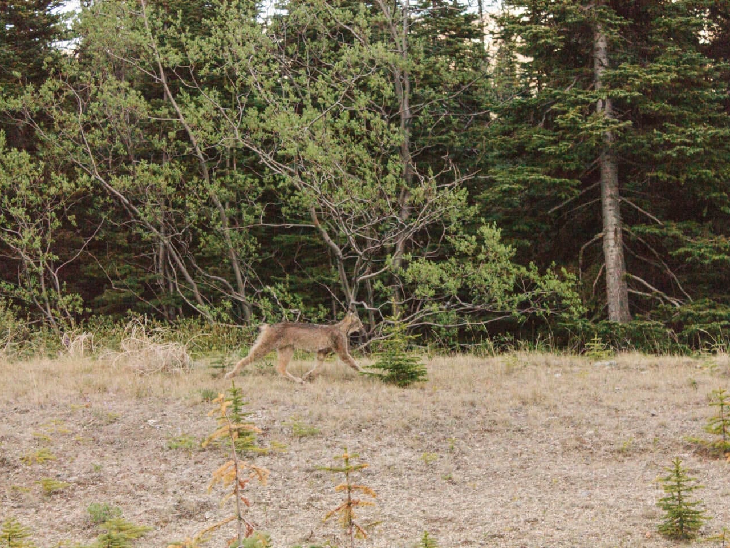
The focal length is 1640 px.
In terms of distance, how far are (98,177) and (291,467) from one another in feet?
72.1

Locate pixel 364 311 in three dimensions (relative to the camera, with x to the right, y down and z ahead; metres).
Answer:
(-0.02, 0.91, 39.88)

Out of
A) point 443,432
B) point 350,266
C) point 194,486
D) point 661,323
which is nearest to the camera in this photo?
point 194,486

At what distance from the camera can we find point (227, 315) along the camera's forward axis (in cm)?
3528

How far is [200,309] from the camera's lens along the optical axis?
1405 inches

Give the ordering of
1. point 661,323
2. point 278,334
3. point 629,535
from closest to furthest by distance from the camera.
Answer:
1. point 629,535
2. point 278,334
3. point 661,323

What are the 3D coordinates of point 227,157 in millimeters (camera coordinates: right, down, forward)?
(-3320, -2812, 39534)

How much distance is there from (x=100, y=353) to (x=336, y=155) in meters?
6.53

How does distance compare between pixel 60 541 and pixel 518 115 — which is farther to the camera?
pixel 518 115

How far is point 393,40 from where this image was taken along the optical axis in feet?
126

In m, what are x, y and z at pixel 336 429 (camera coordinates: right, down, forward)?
(-0.32, 1.70, 17.94)

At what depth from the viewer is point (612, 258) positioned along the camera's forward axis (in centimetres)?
3498

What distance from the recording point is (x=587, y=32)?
119ft

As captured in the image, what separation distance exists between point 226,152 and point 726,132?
43.5 feet

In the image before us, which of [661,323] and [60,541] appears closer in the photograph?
[60,541]

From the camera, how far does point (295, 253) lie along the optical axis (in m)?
46.0

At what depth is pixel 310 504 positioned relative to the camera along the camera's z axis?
1402cm

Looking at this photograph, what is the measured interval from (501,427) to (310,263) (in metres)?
28.5

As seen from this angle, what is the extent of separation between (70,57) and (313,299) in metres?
9.20

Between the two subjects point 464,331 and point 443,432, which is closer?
point 443,432

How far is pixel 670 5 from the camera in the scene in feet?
119

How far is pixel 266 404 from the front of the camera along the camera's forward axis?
65.0ft

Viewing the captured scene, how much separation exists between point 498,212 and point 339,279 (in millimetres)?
4464
